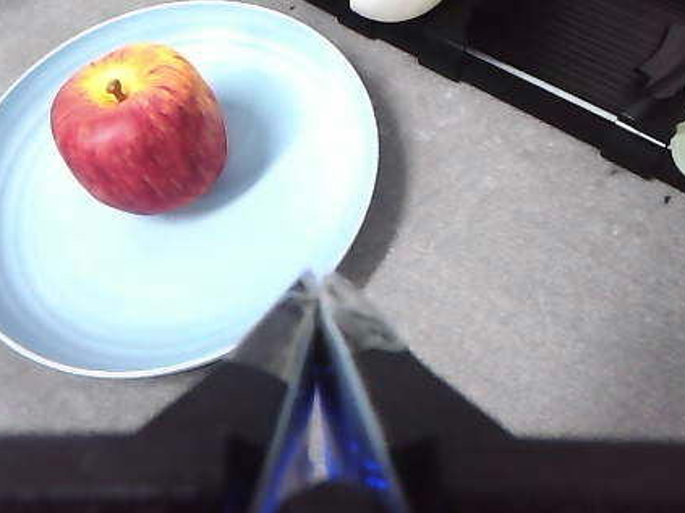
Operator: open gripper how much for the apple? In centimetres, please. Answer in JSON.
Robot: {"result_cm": 6.6}
